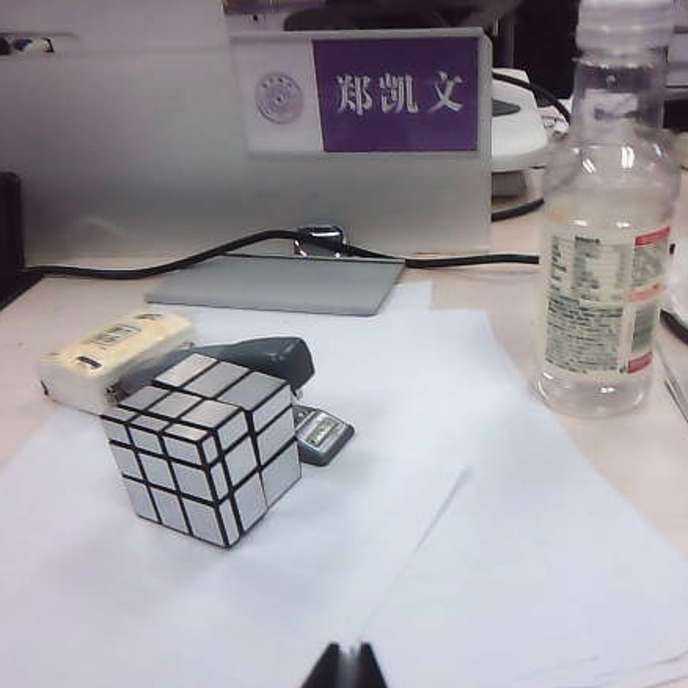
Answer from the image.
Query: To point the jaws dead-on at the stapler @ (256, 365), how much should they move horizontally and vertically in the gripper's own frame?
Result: 7.1 centimetres left, 9.3 centimetres down.
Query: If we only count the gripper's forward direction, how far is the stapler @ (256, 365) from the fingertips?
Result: 23.0 centimetres.
